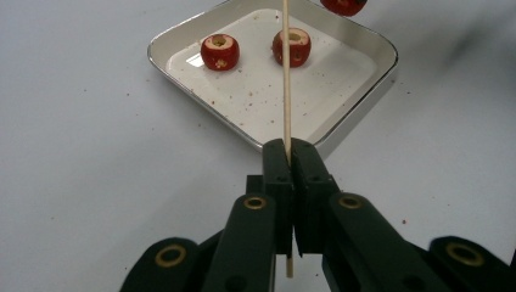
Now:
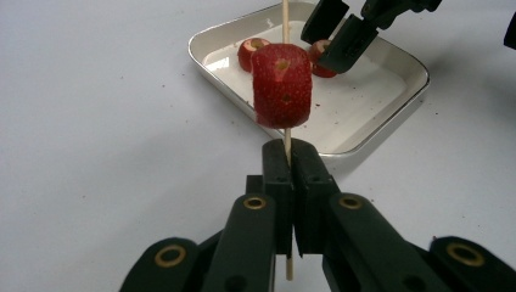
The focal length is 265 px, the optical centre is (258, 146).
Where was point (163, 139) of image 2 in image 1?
[130, 150]
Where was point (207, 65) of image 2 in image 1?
[171, 67]
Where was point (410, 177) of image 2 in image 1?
[381, 162]
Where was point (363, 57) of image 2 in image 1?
[331, 42]
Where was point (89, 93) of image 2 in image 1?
[52, 110]
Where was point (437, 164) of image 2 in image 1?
[408, 146]
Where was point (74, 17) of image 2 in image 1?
[31, 30]
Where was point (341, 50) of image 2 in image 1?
moved
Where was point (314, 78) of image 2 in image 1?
[281, 69]
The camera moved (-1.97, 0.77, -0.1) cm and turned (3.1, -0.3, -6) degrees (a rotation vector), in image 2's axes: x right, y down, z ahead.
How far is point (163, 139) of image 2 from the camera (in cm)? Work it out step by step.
Same point in image 1: (130, 150)
Lens distortion: small
With the camera's turn undone = (130, 150) rotated by (-3.1, 0.3, 6) degrees = (131, 151)
Disparity in x = 131 - 163 = -32 px
Pixels from centre = 131 - 258 = -127 px
Depth = (focal length · move right - pixels from centre · move ahead) / disparity = (265 · (-1.97) - (-127) · (-0.1)) / (-32) = (-522.05 - 12.7) / (-32) = -534.75 / (-32) = 16.7 cm
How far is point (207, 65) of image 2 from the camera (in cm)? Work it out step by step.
Same point in image 1: (171, 67)
Lens distortion: small
With the camera's turn undone = (171, 67) rotated by (-3.1, 0.3, 6) degrees = (182, 74)
Disparity in x = 182 - 207 = -25 px
Pixels from centre = 182 - 258 = -76 px
Depth = (focal length · move right - pixels from centre · move ahead) / disparity = (265 · (-1.97) - (-76) · (-0.1)) / (-25) = (-522.05 - 7.6) / (-25) = -529.65 / (-25) = 21.2 cm
